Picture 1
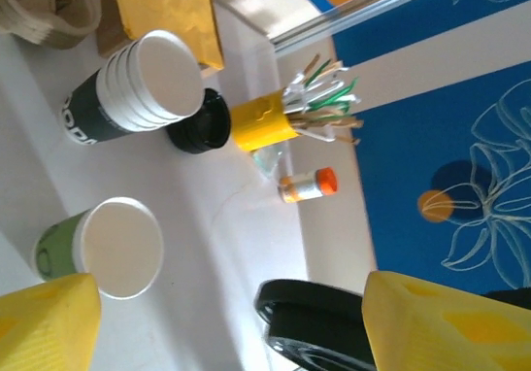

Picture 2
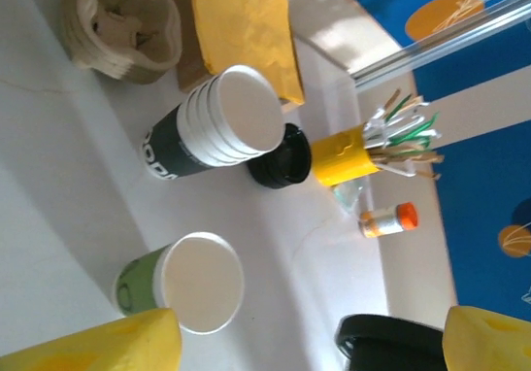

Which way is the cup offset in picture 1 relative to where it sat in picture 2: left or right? left
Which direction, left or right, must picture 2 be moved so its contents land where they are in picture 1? left
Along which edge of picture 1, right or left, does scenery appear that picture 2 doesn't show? right
